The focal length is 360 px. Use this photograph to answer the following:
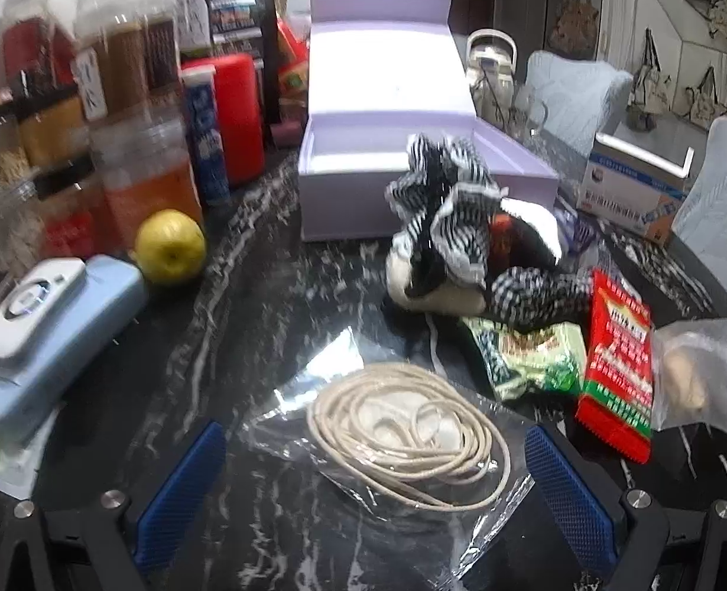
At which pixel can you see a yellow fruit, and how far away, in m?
(169, 247), 0.217 m

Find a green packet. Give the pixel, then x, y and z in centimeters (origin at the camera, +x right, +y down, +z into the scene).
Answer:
(533, 359), at (9.1, 3.4, 17.8)

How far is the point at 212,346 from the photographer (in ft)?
0.664

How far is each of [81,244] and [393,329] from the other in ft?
0.861

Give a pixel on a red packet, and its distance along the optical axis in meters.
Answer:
(616, 371), 0.158 meters

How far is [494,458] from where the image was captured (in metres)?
0.137

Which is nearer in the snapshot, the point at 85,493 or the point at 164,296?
the point at 85,493

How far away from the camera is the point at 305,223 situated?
0.281 meters

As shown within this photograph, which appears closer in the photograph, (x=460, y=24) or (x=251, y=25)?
(x=251, y=25)

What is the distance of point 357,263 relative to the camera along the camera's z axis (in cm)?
26.6

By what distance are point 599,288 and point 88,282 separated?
1.157 ft

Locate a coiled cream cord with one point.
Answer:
[409,436]

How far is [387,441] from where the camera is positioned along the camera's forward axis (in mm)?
135

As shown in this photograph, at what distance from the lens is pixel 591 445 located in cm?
14.6

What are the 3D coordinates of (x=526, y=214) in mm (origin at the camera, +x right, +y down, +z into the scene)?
(105, -53, 214)

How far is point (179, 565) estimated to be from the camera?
10.5 cm

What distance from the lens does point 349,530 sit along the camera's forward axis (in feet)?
0.407

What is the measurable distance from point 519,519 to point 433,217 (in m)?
0.167

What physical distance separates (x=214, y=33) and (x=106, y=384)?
1.419 feet

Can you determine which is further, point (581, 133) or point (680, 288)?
point (581, 133)

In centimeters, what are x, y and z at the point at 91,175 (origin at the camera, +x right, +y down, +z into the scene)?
(-22.4, -10.2, 22.5)

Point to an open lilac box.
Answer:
[403,152]
